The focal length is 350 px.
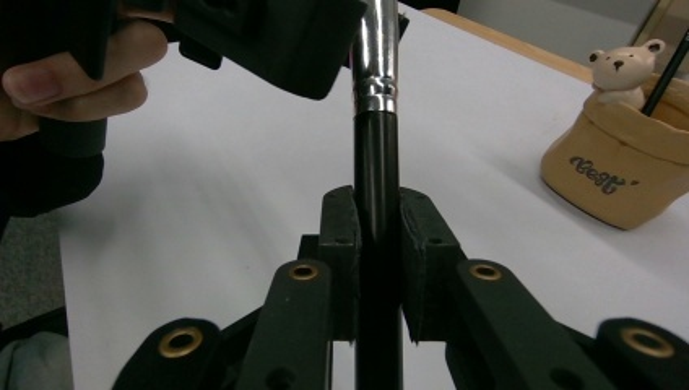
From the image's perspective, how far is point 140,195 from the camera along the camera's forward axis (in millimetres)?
249

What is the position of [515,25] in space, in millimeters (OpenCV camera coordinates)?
(696, -685, 1416)

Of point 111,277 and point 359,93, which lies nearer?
point 359,93

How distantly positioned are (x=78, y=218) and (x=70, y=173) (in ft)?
0.204

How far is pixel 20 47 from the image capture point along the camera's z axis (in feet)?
0.422

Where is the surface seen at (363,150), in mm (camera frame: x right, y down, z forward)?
(5, -10, 83)

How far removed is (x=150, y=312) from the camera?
0.186 metres

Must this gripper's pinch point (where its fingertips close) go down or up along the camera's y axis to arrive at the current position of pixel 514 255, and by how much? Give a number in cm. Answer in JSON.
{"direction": "down", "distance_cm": 3.2}

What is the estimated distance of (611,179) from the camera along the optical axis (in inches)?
8.64

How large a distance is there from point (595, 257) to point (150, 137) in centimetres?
34.3

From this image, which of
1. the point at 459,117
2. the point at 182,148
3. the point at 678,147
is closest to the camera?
the point at 678,147

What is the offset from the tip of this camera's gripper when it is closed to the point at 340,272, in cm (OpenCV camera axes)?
(-0.9, 0.9, -4.3)

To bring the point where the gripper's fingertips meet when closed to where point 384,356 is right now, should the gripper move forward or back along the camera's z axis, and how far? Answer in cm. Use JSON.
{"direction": "back", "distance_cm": 3.0}

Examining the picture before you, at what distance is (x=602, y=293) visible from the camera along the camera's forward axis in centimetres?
20.2

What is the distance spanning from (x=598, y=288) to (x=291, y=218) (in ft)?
0.625

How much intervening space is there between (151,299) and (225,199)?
81 millimetres

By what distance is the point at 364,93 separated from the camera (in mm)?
83

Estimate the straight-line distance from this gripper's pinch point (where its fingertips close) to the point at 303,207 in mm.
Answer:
137

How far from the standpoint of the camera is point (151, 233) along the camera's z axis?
22.4 centimetres

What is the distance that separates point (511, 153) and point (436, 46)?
0.226m

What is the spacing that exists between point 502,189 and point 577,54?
1.360 m

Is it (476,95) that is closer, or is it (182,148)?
(182,148)

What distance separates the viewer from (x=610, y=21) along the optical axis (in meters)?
1.175

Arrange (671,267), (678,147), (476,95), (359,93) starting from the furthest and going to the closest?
(476,95) > (671,267) > (678,147) > (359,93)

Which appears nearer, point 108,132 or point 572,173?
point 572,173

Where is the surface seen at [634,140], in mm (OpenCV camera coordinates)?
(168, -31, 202)

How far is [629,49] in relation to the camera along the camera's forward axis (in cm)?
20.0
